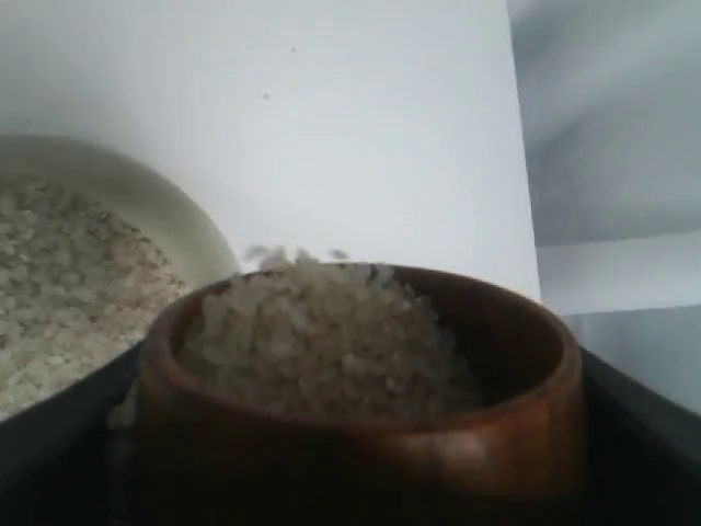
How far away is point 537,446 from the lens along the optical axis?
0.07m

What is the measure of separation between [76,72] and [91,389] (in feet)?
0.62

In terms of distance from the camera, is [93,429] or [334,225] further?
[334,225]

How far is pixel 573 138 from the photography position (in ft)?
1.94

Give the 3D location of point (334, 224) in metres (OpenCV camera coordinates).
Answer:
(-0.009, -0.011, 0.322)

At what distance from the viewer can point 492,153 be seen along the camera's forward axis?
481 mm

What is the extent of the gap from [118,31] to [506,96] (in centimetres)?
38.0

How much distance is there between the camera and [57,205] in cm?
17.5

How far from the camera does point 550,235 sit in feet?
1.90

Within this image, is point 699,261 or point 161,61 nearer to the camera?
point 161,61

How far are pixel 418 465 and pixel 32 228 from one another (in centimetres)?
15.1

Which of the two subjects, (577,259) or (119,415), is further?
(577,259)

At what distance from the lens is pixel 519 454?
0.233ft

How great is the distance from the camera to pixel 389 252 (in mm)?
353

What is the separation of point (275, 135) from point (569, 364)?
0.799 ft

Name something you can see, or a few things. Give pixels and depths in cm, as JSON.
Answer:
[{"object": "cup", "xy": [362, 439], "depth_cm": 6.3}]

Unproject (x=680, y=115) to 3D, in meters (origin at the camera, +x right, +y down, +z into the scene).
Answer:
(0.308, -0.118, 0.507)

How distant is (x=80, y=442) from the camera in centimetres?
7.6
